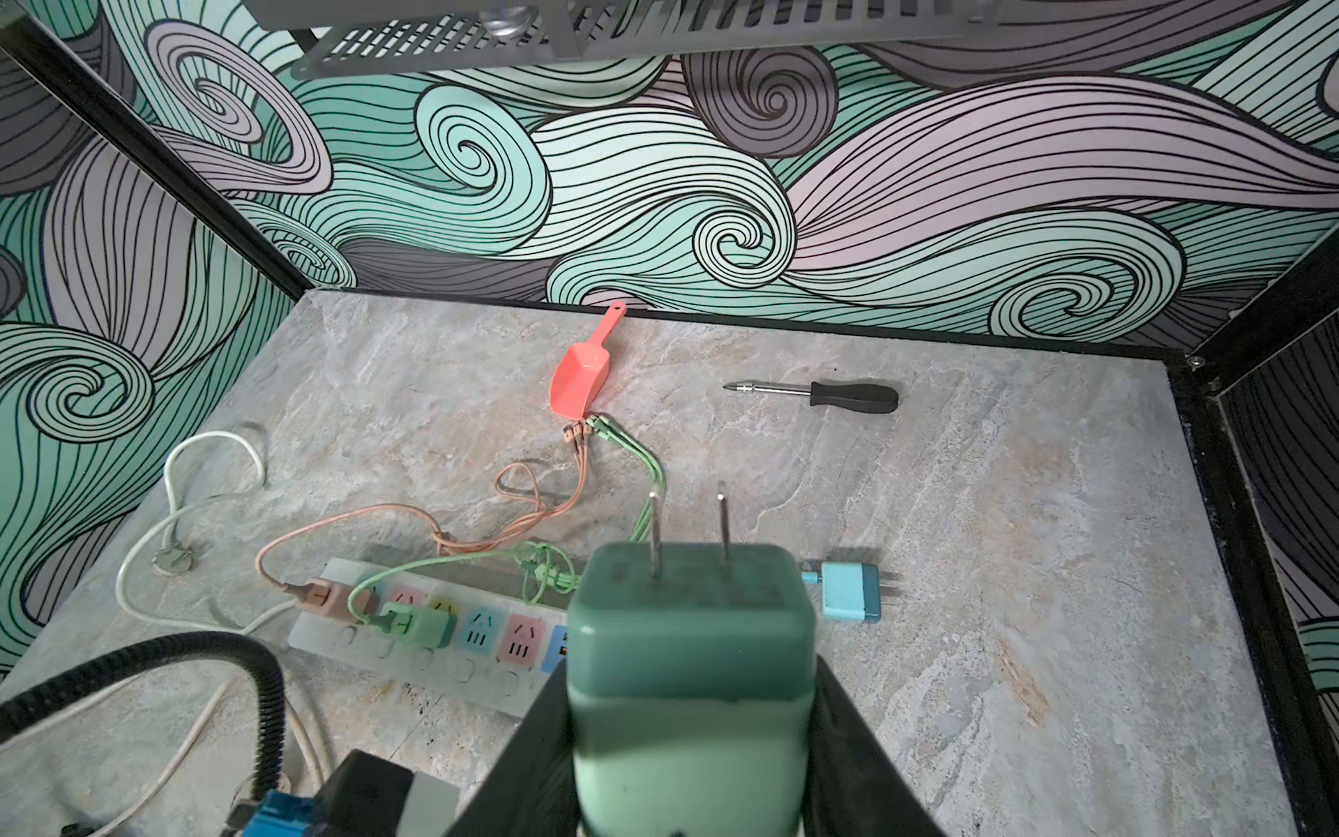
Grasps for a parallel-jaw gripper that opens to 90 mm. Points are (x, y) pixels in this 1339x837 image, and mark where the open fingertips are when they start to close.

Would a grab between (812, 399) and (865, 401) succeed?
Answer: No

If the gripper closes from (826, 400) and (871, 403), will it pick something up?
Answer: No

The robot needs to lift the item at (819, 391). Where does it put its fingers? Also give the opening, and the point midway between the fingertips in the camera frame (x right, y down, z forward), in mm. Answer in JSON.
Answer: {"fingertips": [[837, 378], [840, 423]], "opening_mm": 52, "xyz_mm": [155, -11, 489]}

